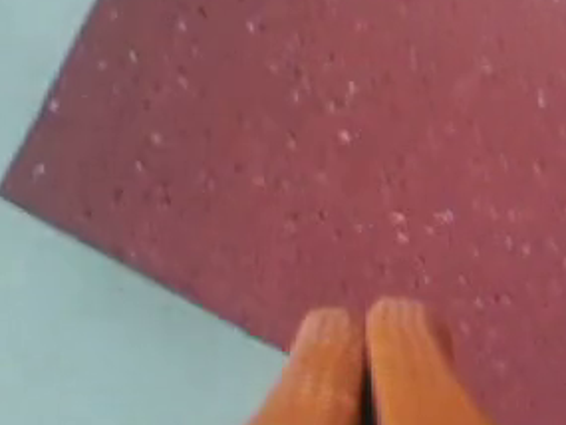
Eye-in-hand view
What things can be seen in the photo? There are two orange gripper fingers, a speckled dark red surface and a pale blue-green surface.
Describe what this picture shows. Two orange gripper fingers point at a dark red surface with light and dark speckles, which has a corner bordered by a pale blue-green area.
From this vantage point, how far off is the surface at (205, 352)? 30.9 cm
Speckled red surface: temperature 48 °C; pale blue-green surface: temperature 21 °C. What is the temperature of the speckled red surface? 48 °C
Estimate depth: the spot at pixel (537, 201). 23.4 cm
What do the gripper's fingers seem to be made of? The fingers look like they are made of orange plastic or rubber.
